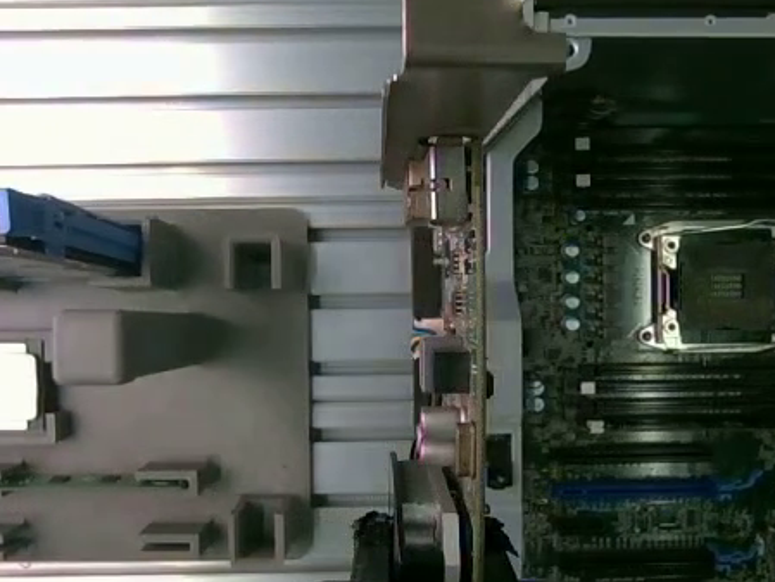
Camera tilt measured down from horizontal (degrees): 87 degrees
